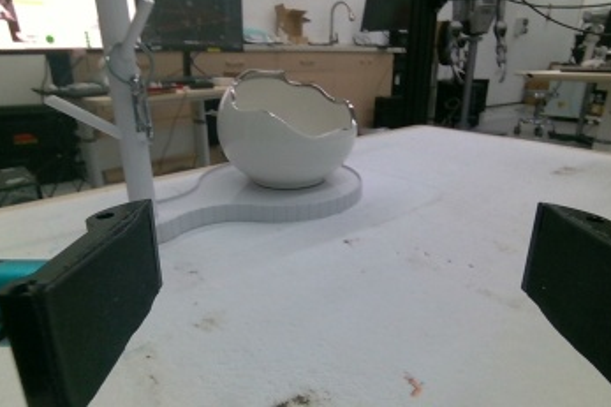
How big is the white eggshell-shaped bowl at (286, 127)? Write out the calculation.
Physical span ≈ 12.2 cm
Edge pixels: (222, 102), (342, 162)
Span in pixels = √((342 - 222)² + (162 - 102)²) = 134 px
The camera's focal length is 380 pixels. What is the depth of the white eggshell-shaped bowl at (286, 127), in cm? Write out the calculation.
Depth = focal length × physical span / span in pixels = 380 × 12.2 / 134 = 34.6 cm
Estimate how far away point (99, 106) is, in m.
1.257
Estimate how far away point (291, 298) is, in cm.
22.1
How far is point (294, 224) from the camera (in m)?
0.320
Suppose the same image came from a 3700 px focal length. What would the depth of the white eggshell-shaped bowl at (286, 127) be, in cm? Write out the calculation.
Depth = focal length × physical span / span in pixels = 3700 × 12.2 / 134 = 336.9 cm
